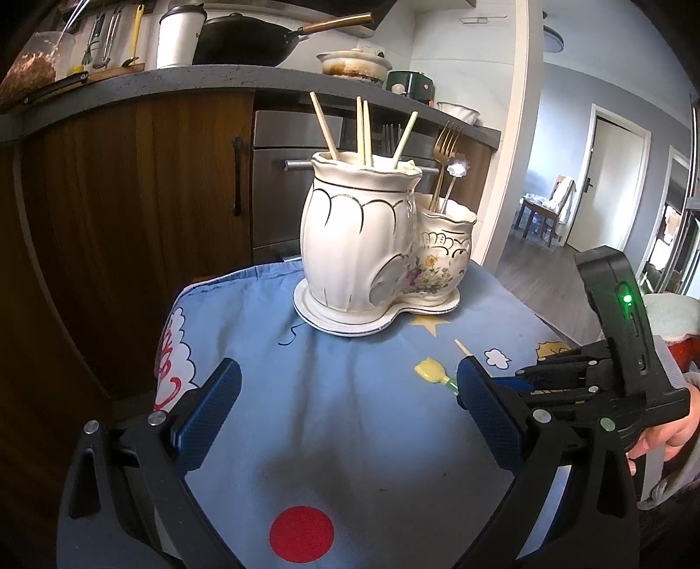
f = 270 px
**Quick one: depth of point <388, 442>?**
~0.16 m

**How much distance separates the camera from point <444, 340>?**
~0.26 m

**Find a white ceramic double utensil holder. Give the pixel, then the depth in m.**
<362, 244>, 0.18 m

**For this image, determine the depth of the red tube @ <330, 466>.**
Not found

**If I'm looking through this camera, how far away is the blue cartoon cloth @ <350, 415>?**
~0.18 m

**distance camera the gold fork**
~0.28 m

